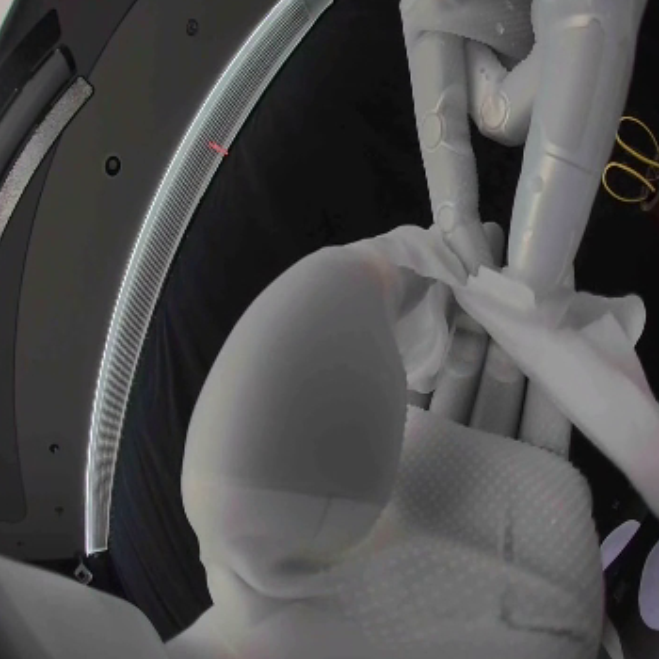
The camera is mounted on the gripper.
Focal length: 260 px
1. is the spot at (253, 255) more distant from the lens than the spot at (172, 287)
no
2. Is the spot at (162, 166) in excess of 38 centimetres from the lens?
yes
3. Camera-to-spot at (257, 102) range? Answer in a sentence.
I'd say 102.2 centimetres.
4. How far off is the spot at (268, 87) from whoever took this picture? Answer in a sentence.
It's 101.0 centimetres away.
